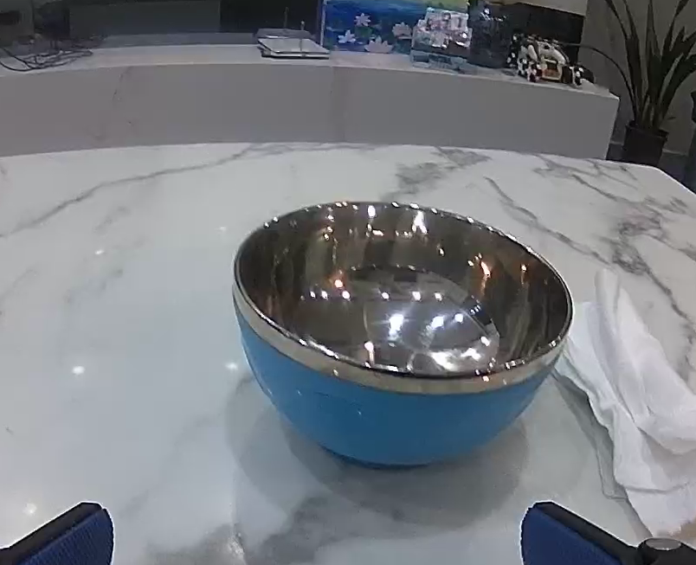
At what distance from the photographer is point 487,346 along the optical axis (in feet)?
0.857

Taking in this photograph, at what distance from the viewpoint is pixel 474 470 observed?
25.2 centimetres

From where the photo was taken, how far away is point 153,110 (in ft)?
4.620

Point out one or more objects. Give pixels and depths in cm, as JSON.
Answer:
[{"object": "crumpled white cloth", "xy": [646, 403], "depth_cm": 28.0}, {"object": "bowl", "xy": [399, 343], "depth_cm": 26.4}]

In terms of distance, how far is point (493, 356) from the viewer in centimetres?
25.7

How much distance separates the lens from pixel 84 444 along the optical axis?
0.242 metres

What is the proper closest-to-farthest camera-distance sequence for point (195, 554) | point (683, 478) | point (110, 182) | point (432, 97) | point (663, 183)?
point (195, 554) → point (683, 478) → point (110, 182) → point (663, 183) → point (432, 97)

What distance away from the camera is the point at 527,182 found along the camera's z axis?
0.568 metres

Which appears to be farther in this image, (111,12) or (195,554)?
(111,12)

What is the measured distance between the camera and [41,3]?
144.0 cm

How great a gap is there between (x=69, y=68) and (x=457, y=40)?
3.062ft

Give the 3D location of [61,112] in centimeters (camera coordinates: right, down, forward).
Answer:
(-65.2, -40.8, 135.6)

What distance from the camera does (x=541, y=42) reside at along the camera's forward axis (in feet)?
5.376

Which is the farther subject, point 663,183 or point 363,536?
point 663,183

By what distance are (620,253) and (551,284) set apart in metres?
0.250

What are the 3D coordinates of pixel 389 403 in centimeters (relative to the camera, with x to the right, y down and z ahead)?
(1.3, 3.7, 19.4)

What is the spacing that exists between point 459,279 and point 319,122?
50.51 inches

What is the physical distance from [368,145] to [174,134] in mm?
972
